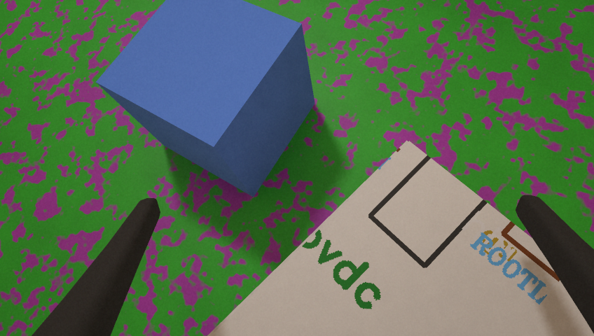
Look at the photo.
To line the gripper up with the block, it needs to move 0.04 metres to the left.
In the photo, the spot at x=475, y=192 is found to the right of the gripper.
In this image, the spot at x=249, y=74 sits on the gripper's left.
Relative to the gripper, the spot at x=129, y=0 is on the left.
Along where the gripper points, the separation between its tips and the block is 0.03 metres.
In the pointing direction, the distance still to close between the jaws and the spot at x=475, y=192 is 0.03 metres.
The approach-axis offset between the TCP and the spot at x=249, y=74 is 0.03 metres.
